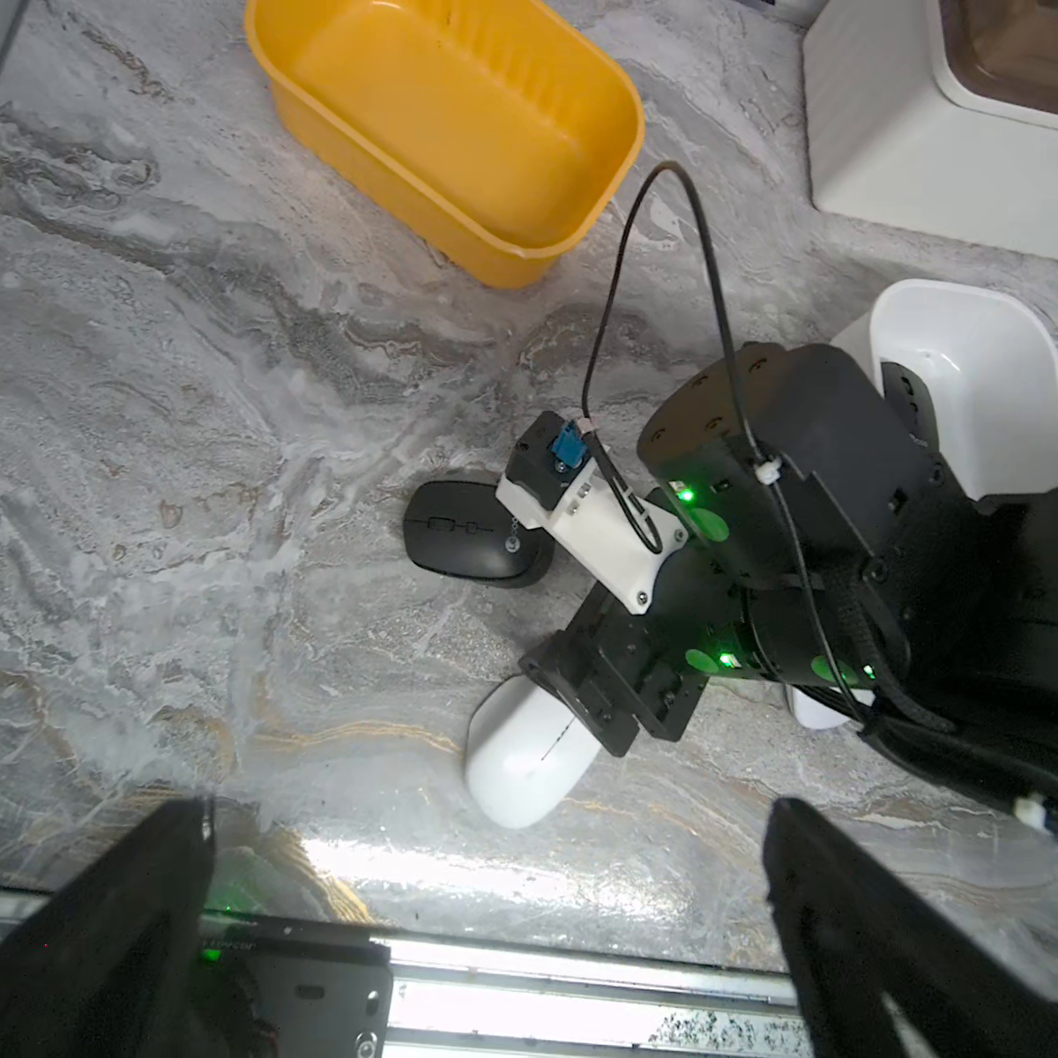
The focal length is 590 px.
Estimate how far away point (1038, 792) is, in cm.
17.3
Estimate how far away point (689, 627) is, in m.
0.267
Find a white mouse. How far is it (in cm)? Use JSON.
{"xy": [532, 747], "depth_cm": 34.4}
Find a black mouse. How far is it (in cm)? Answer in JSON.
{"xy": [467, 538], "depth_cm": 36.1}
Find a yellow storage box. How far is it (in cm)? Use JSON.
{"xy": [461, 104], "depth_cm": 44.7}
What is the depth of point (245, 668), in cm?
35.0
